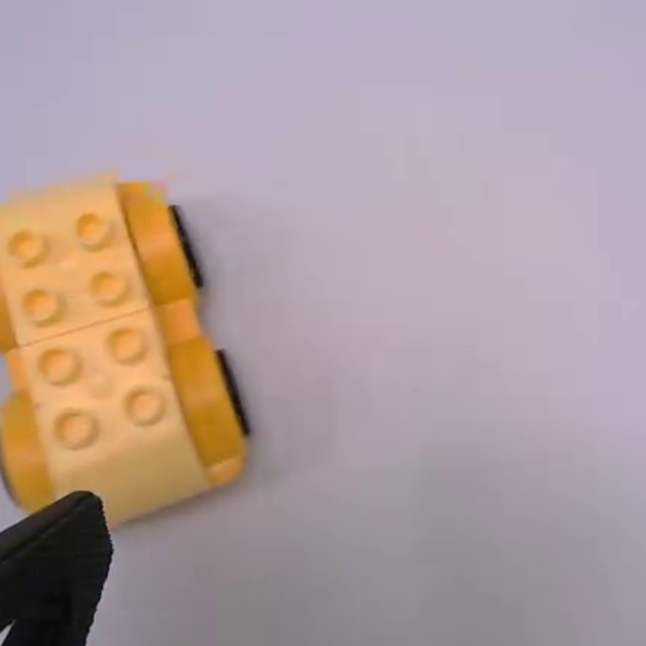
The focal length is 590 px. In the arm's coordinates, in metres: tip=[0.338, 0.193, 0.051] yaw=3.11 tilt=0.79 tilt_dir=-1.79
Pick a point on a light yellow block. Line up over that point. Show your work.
Light yellow block: at (72, 277)
Where the gripper would land: (335, 511)
Error right in the image ≈ -0.072 m
Error up in the image ≈ 0.058 m
Image right, in the arm's axes = (cos(yaw), sin(yaw)) = (cos(3.11), sin(3.11)) = (-1.000, 0.032)
Image up, in the arm's axes = (-sin(yaw), cos(yaw)) = (-0.032, -1.000)
Move = error right · image right + error up · image up = -0.072 · (-1.000, 0.032) + 0.058 · (-0.032, -1.000) = (0.070, -0.060) m
Target = tip + move = (0.338, 0.193) + (0.070, -0.060) = (0.408, 0.133) m
Length of the move = √(0.070² + (-0.060)²) = 0.092 m
Lined up to begin with (within 0.02 m)? 0.092 ≥ 0.02, so no
